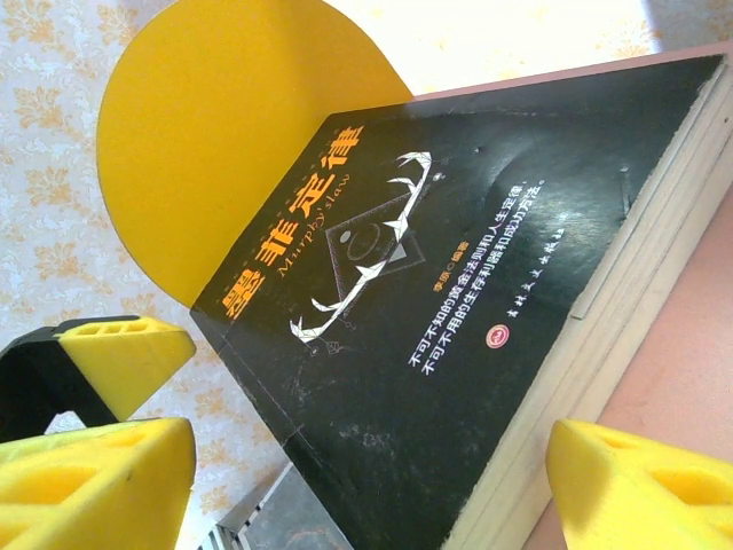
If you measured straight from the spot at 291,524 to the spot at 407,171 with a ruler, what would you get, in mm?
Best guess: 676 millimetres.
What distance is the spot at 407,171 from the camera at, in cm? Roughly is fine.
17 centimetres from the camera.
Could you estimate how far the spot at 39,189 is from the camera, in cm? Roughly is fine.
Roughly 55 centimetres.
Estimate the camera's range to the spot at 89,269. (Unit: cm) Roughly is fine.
About 60 centimetres.
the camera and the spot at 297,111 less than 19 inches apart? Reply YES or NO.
YES.
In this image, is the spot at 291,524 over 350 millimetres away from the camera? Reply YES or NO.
YES.
